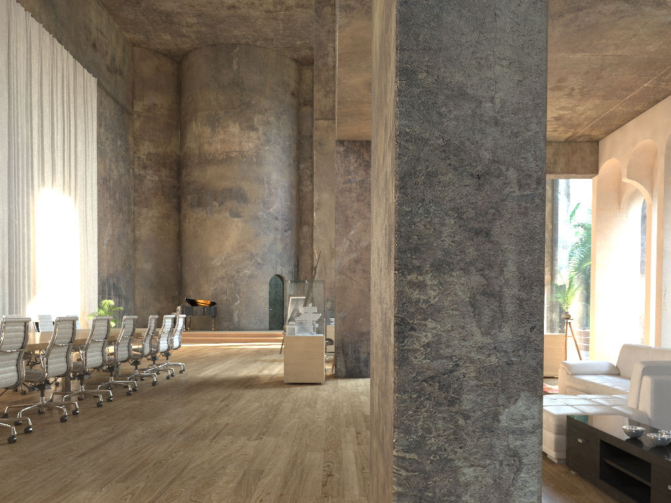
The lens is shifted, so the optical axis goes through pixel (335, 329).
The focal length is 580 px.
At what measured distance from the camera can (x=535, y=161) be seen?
5.55 feet

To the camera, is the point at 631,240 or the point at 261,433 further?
the point at 631,240

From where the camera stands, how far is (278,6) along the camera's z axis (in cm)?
1977

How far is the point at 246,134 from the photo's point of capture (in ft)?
74.3

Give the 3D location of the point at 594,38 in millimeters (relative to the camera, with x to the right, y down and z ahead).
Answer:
(2626, -2943, 5835)

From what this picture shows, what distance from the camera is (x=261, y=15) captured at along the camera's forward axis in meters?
20.3

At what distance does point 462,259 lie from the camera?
1.70 meters

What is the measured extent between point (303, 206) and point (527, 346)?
23.6 metres

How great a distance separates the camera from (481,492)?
1.72m

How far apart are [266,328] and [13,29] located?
12742mm

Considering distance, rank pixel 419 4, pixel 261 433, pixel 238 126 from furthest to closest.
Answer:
pixel 238 126 → pixel 261 433 → pixel 419 4

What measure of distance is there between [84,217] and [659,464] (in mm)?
18264

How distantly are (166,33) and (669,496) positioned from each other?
23782 millimetres

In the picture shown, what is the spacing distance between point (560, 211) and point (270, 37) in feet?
48.4

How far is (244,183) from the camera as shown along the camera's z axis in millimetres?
22695

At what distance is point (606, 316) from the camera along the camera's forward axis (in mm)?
9456

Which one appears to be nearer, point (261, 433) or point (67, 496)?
point (67, 496)

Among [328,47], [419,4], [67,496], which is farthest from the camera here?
[328,47]

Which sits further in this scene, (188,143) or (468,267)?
(188,143)

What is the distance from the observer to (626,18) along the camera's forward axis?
5420mm

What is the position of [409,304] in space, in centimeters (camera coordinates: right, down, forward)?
(22, -7, 170)

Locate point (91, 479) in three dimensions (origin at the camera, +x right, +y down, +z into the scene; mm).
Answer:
(-1561, 958, 3683)

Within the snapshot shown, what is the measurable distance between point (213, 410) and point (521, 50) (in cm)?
520
